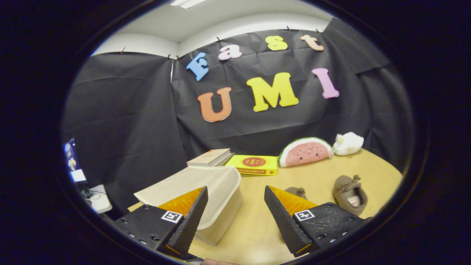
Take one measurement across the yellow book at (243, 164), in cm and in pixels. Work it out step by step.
Actual size ≈ 26.4 cm
Opposite edges: (225, 163), (277, 166)
Size in the image = √((277 - 225)² + (166 - 163)²) = 52 px
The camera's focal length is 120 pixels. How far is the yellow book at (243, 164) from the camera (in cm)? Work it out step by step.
Distance from the camera = focal length × actual size / size in the image = 120 × 26.4 / 52 = 60.9 cm
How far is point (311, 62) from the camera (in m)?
0.69
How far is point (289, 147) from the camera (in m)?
0.57
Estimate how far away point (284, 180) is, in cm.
44.2
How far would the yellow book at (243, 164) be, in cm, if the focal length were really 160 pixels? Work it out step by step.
Distance from the camera = focal length × actual size / size in the image = 160 × 26.4 / 52 = 81.2 cm
